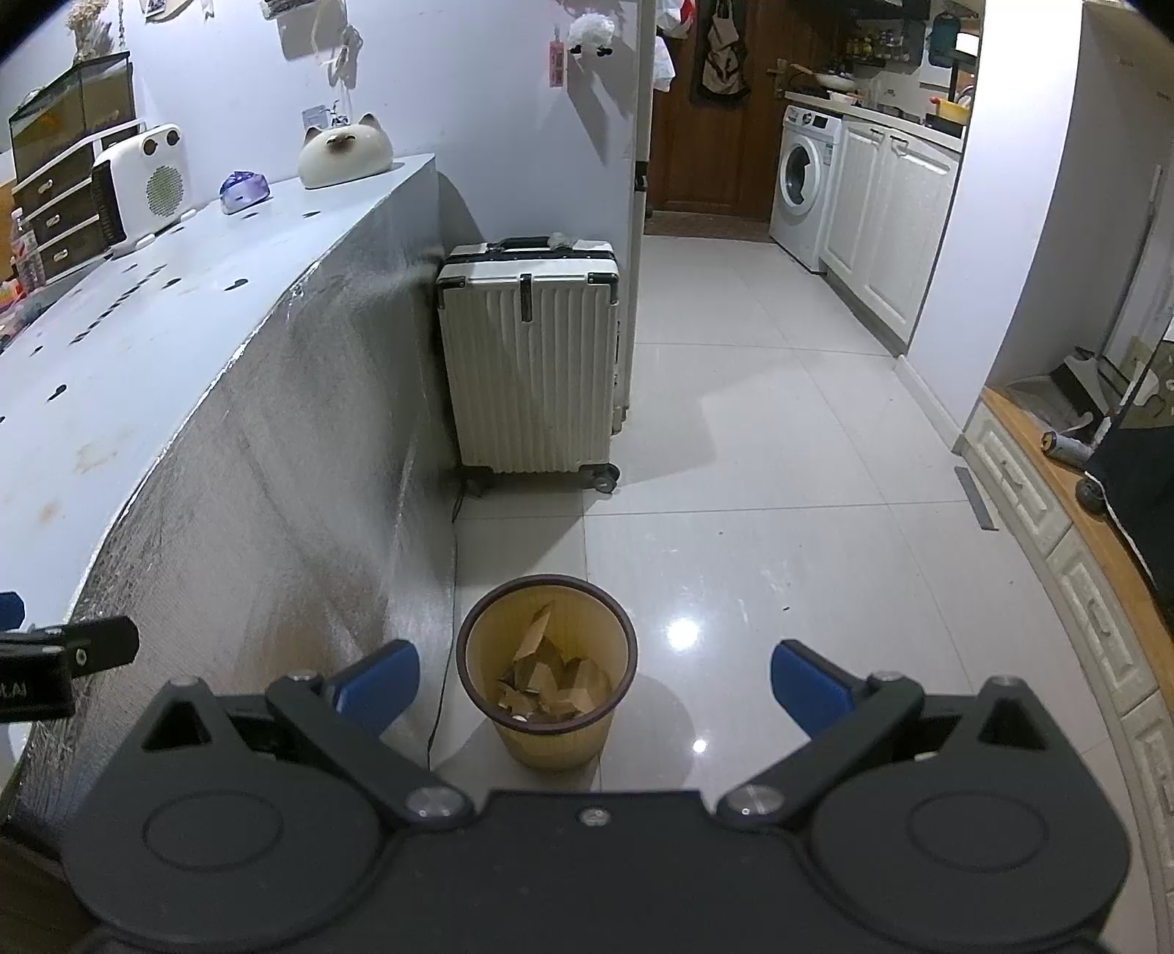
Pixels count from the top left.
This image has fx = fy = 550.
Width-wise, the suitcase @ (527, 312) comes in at 34 cm.
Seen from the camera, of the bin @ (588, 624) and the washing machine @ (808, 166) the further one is the washing machine.
